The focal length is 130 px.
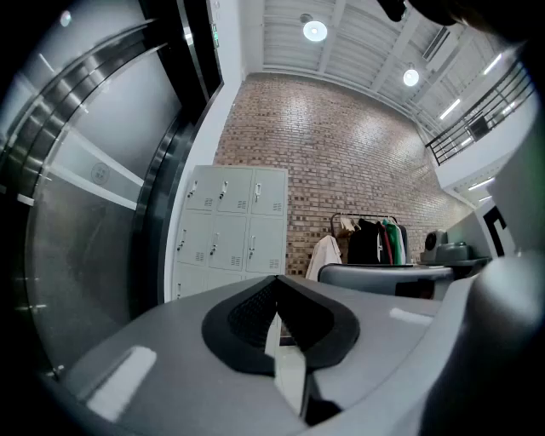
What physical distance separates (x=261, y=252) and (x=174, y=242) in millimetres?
714

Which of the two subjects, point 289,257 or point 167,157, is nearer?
point 167,157

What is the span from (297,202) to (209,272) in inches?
45.37

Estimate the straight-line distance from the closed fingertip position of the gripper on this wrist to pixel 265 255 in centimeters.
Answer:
86.1

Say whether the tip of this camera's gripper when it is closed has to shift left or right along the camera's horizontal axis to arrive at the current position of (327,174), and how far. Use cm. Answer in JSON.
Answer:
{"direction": "right", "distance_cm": 72.1}

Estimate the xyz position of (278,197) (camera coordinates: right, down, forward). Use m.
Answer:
(0.047, -0.154, 1.050)

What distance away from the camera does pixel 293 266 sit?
132.2cm

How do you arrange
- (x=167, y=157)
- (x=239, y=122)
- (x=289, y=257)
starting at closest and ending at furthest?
(x=167, y=157)
(x=289, y=257)
(x=239, y=122)

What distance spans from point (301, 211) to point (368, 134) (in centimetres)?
219.4

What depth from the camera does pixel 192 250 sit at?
35.24 inches

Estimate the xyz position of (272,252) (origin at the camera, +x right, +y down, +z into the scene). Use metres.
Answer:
(-0.002, 0.271, 0.944)

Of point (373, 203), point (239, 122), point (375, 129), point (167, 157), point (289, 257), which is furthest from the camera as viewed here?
point (375, 129)

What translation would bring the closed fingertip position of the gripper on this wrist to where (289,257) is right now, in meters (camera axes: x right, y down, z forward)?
(0.164, 0.391, 1.232)

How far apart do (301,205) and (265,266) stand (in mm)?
858

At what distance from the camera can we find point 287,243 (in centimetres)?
137.3

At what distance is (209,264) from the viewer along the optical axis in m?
0.88

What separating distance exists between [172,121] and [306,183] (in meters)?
1.62

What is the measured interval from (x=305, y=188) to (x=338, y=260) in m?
0.90

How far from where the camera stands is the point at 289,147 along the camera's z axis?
1.67 m

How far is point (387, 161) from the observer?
1789 mm

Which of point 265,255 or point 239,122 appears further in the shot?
point 239,122

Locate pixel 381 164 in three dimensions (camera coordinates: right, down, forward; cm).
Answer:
(186.2, -89.6, 174.7)

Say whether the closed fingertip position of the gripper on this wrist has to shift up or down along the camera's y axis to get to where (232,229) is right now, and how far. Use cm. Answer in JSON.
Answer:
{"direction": "down", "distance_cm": 4.7}

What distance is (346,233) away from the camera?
1.20 meters

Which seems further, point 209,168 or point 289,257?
point 289,257

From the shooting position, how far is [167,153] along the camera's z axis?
887 mm

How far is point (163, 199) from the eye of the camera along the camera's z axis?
79.5 cm
